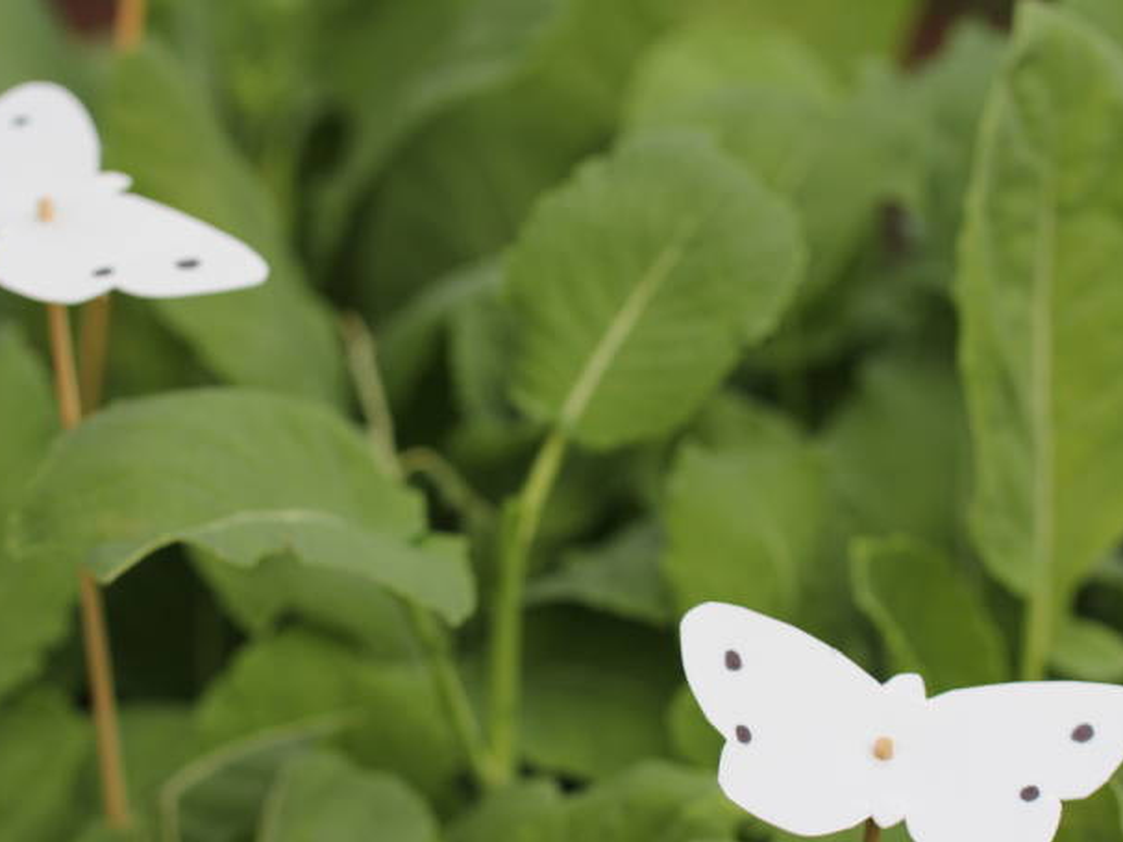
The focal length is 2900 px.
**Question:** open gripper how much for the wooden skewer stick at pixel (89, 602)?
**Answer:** about 0.3 cm

